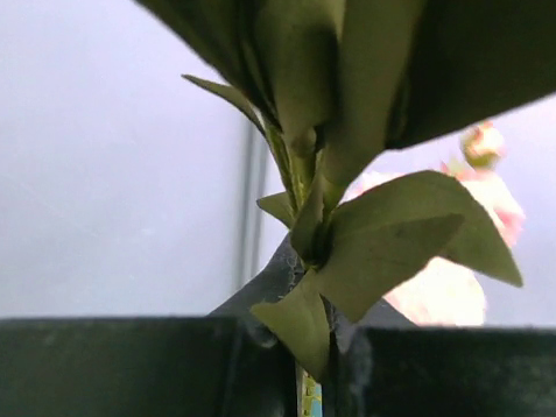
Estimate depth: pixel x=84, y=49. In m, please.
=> About 0.357m
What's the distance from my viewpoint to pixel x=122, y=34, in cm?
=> About 38.3cm
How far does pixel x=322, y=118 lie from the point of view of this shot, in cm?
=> About 7.7cm
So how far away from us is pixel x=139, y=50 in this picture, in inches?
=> About 15.9in
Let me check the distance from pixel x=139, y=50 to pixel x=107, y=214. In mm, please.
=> About 153mm
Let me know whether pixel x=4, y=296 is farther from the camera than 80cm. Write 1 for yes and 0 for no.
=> 0
